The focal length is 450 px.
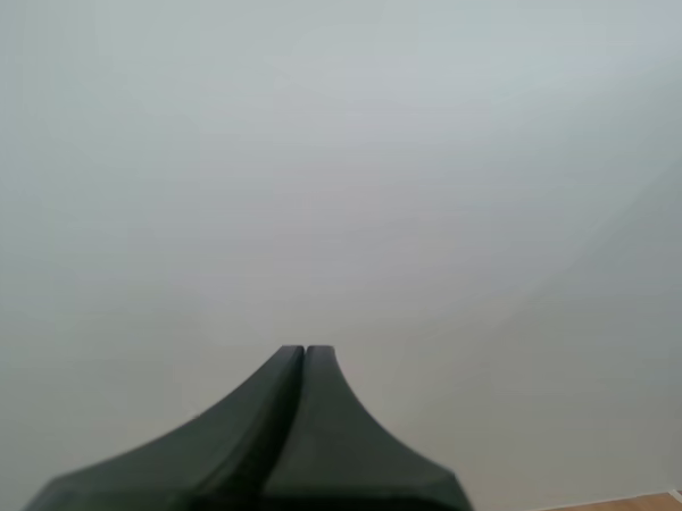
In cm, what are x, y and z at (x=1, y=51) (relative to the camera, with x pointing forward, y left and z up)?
(49.3, 37.5, 22.6)

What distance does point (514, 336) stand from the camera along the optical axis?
0.57m

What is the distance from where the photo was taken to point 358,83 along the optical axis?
0.53 m

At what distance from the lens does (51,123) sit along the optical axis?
51.1 cm

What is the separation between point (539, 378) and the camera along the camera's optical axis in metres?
0.58

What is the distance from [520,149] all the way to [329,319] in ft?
1.05

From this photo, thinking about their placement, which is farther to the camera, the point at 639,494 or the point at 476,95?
the point at 639,494

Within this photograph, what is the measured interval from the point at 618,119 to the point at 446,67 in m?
0.23

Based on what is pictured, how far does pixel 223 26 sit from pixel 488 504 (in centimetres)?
70.0

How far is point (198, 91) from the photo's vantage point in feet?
1.70

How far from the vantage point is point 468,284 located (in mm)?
563

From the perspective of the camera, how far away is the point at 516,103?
543mm

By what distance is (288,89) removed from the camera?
524 millimetres

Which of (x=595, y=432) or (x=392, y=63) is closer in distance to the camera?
(x=392, y=63)

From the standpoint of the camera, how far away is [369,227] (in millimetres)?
547

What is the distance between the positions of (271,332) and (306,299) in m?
0.06

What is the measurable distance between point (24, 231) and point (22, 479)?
1.027ft

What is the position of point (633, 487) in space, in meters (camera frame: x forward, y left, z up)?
(0.606, -0.406, -0.323)

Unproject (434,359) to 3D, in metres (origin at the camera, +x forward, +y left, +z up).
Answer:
(0.574, -0.121, -0.135)

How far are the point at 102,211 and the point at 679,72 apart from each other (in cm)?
73.8
